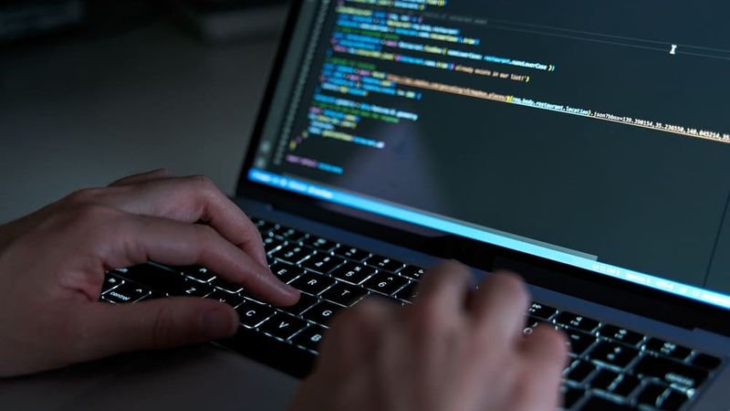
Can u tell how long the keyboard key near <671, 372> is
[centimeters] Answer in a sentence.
Measured along its longest side, the keyboard key near <671, 372> is about 2.7 cm.

